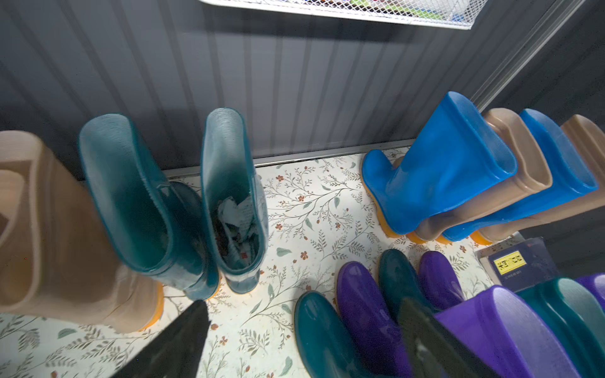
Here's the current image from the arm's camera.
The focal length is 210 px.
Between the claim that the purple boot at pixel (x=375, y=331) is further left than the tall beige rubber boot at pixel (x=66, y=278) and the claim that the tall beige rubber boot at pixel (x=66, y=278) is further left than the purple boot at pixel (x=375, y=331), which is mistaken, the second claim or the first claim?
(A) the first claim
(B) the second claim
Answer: (A)
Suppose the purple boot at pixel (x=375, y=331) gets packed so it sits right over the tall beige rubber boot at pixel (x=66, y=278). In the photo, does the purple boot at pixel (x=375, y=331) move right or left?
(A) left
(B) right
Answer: (A)
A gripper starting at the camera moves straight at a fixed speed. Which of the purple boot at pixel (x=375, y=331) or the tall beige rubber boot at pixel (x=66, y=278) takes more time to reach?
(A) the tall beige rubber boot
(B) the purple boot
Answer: (B)
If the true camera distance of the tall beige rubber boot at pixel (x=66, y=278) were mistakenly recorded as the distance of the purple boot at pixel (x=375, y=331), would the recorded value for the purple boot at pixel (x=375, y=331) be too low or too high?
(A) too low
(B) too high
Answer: (A)
